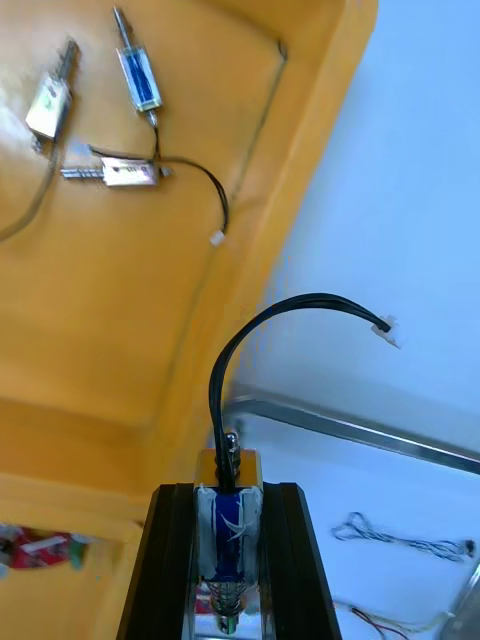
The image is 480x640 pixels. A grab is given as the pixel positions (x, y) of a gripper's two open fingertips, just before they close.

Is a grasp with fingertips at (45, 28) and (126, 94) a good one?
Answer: No

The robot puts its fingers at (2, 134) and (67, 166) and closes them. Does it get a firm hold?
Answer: No

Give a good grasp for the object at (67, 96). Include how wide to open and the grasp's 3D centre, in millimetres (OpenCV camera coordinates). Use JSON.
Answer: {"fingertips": [[29, 72], [93, 111]], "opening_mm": 37, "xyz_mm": [-93, -120, 215]}

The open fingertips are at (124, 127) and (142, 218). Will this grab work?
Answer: Yes

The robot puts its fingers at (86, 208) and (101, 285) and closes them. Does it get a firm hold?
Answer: No

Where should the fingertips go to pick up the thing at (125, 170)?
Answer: [[116, 142], [120, 205]]

